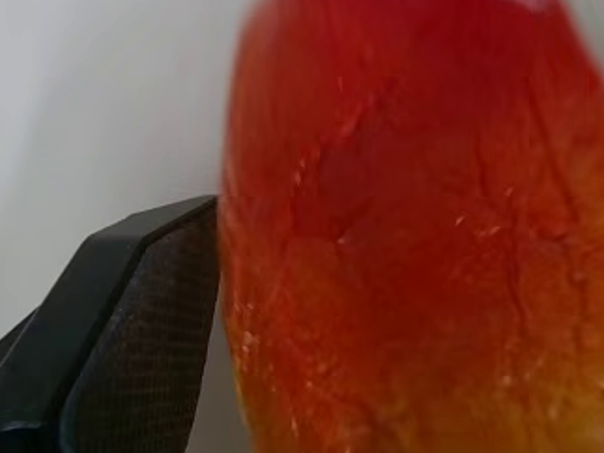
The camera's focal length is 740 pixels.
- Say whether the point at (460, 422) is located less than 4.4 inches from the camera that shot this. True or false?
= True.
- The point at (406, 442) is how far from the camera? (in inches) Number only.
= 2.5
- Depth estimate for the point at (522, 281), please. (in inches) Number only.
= 2.6
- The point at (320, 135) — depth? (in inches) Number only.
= 3.0
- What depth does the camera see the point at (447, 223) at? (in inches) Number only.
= 2.7
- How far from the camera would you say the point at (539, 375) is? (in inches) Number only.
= 2.5
